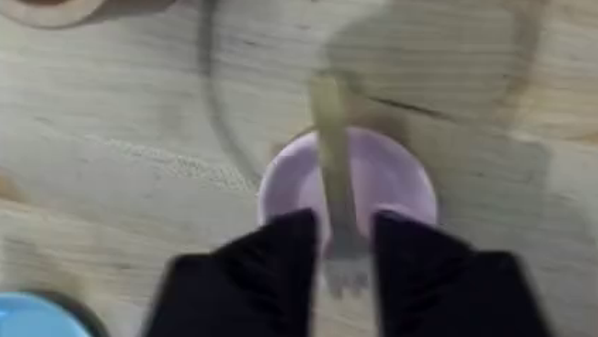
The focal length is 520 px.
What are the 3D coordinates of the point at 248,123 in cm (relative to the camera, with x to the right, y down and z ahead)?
(-2.2, -2.0, 23.2)

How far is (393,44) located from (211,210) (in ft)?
0.377

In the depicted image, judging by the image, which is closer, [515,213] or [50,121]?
[515,213]

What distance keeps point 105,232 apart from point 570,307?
232 mm

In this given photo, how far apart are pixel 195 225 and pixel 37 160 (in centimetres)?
8.1

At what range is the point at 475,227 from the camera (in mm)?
231

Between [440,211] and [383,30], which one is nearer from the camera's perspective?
[383,30]

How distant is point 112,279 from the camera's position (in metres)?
0.277

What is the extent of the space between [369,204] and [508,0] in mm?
100

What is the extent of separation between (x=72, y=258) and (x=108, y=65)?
0.348 feet

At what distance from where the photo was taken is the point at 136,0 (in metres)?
0.185

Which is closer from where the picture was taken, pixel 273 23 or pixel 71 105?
pixel 273 23

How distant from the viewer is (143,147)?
0.246m

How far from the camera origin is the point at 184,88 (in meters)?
0.232

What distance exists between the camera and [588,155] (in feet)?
0.689

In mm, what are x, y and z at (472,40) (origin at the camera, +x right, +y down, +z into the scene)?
(69, -51, 203)

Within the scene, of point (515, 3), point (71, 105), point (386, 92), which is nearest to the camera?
point (515, 3)

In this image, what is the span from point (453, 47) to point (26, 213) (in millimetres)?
221

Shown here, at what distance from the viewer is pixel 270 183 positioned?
0.750 feet

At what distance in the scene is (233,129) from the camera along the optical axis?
0.770ft

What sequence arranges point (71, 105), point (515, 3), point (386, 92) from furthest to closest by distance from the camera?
point (71, 105) → point (386, 92) → point (515, 3)

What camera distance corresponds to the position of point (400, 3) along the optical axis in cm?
20.3

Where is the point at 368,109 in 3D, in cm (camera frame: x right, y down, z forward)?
(3.0, -2.5, 22.0)
